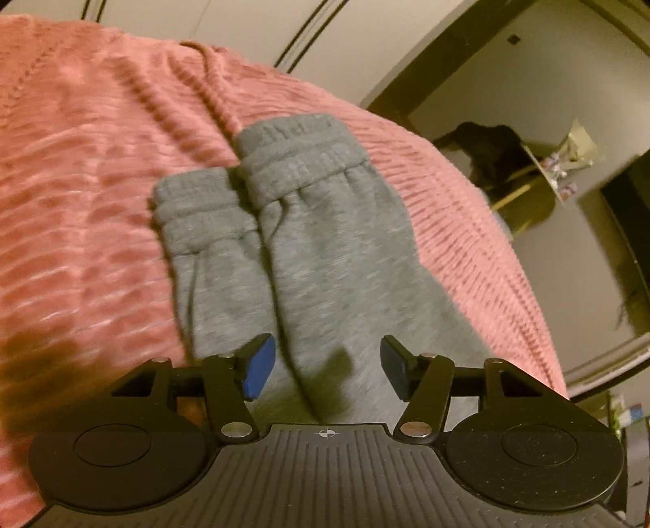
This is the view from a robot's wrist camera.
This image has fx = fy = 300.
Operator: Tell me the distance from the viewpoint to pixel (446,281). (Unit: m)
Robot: about 0.36 m
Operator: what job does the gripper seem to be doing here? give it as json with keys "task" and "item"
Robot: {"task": "folding or handling laundry", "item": "grey sweatpants"}
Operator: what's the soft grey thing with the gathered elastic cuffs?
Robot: a pair of grey sweatpants
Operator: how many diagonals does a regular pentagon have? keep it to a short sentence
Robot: a regular pentagon has five diagonals.
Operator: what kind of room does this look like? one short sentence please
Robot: it looks like a bedroom, seen at a tilt.
